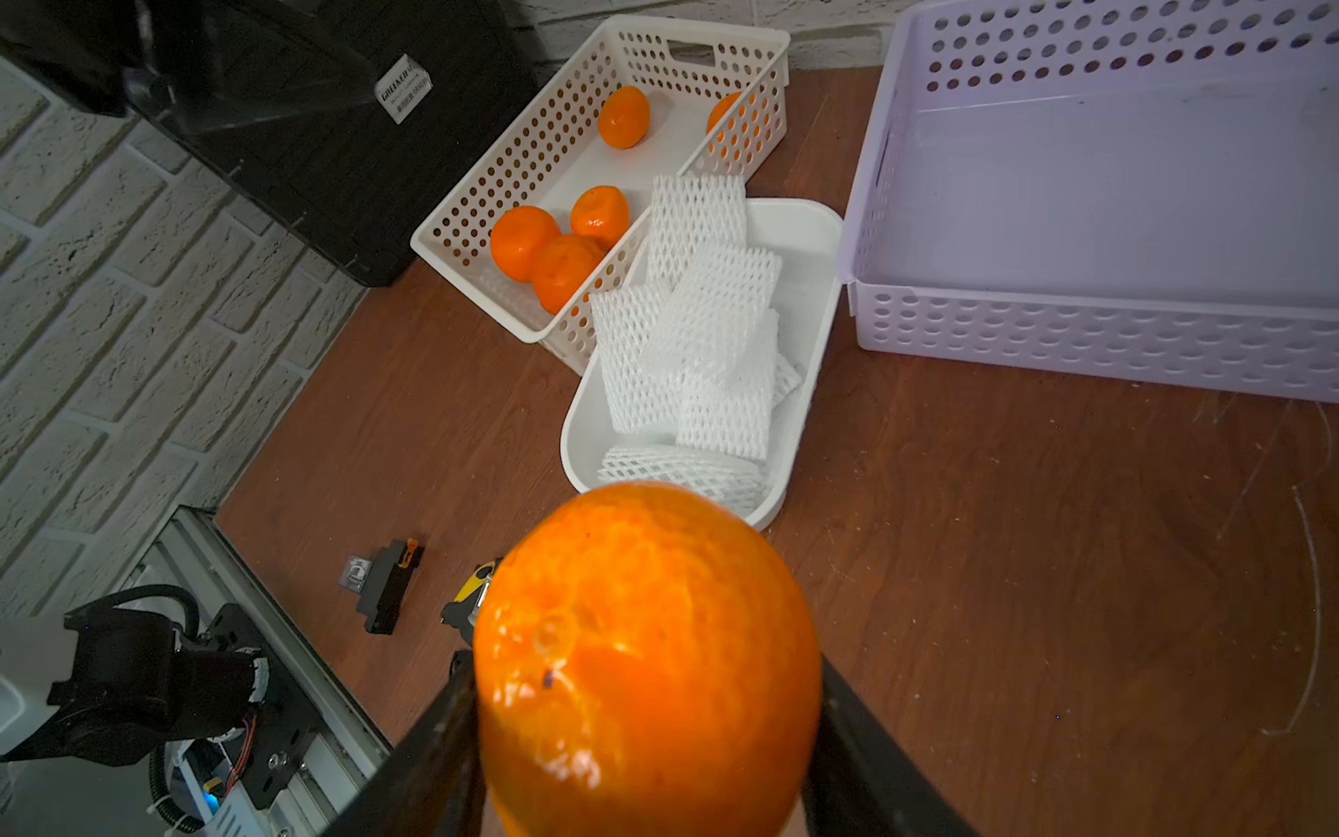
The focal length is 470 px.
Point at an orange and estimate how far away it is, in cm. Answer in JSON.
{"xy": [648, 664], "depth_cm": 6.6}
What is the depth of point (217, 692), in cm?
38.8
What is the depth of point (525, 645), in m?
0.072
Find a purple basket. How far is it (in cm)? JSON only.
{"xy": [1095, 207], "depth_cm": 32.2}
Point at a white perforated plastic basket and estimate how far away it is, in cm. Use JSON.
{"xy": [690, 62], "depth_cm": 50.4}
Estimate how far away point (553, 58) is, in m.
0.670
